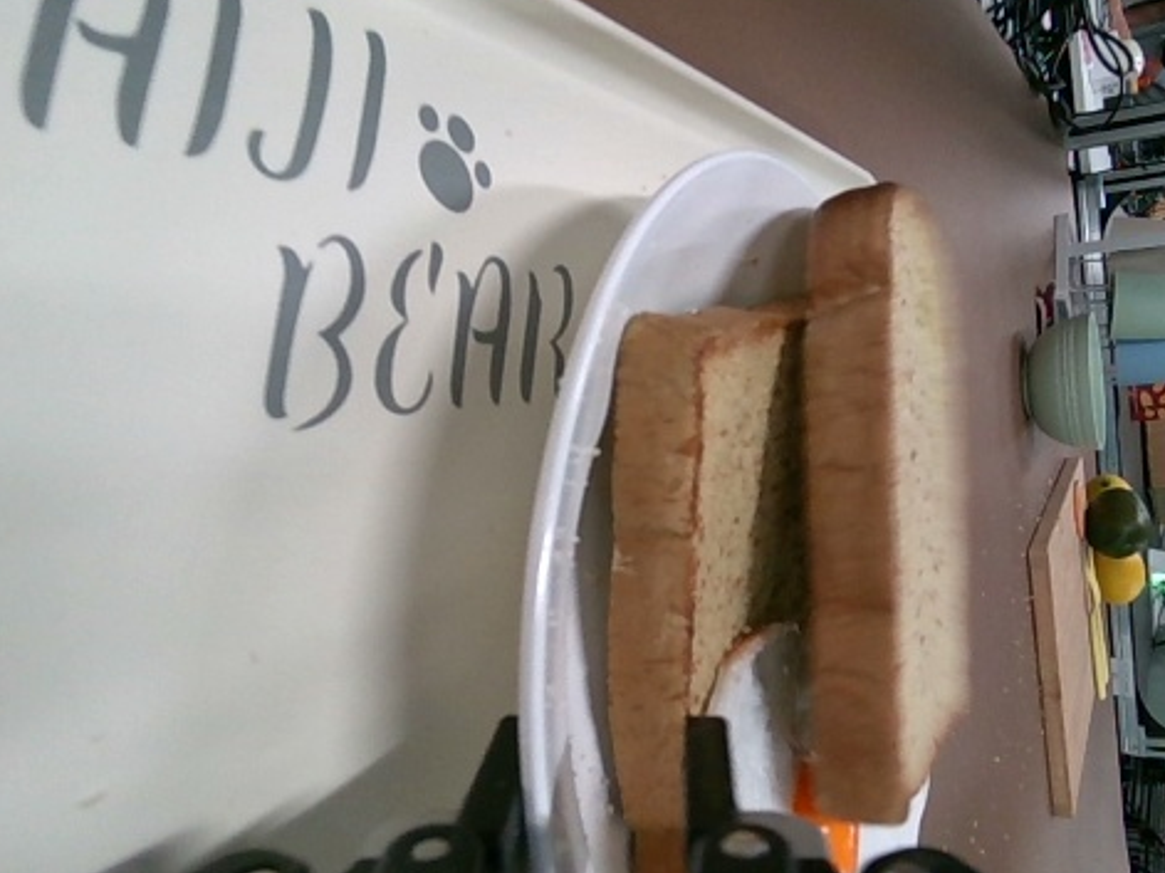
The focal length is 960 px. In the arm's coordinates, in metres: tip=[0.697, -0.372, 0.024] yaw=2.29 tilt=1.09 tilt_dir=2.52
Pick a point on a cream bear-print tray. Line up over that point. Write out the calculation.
Cream bear-print tray: pixel (122, 550)
Going straight down, the gripper lands at: (483, 755)
Gap right in the image ≈ -0.070 m
Gap up in the image ≈ 0.040 m
Image right, in the arm's axes = (cos(yaw), sin(yaw)) = (cos(2.29), sin(2.29)) = (-0.659, 0.752)
Image up, in the arm's axes = (-sin(yaw), cos(yaw)) = (-0.752, -0.659)
Move = gap right × image right + gap up × image up = -0.070 × (-0.659, 0.752) + 0.040 × (-0.752, -0.659) = (0.016, -0.079) m
Target = tip + move = (0.697, -0.372) + (0.016, -0.079) = (0.713, -0.451) m
Length of the move = √(0.016² + (-0.079)²) = 0.081 m
Lined up to begin with (within 0.02 m)? 0.081 ≥ 0.02, so no
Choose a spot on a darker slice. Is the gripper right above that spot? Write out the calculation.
Darker slice: pixel (688, 550)
Going straight down, the gripper lands at: (483, 755)
Gap right in the image ≈ 0.019 m
Gap up in the image ≈ 0.037 m
Image right, in the arm's axes = (cos(yaw), sin(yaw)) = (cos(2.29), sin(2.29)) = (-0.659, 0.752)
Image up, in the arm's axes = (-sin(yaw), cos(yaw)) = (-0.752, -0.659)
Move = gap right × image right + gap up × image up = 0.019 × (-0.659, 0.752) + 0.037 × (-0.752, -0.659) = (-0.040, -0.010) m
Target = tip + move = (0.697, -0.372) + (-0.040, -0.010) = (0.657, -0.382) m
Length of the move = √((-0.040)² + (-0.010)²) = 0.041 m
Lined up (within 0.02 m)? 0.041 ≥ 0.02, so no
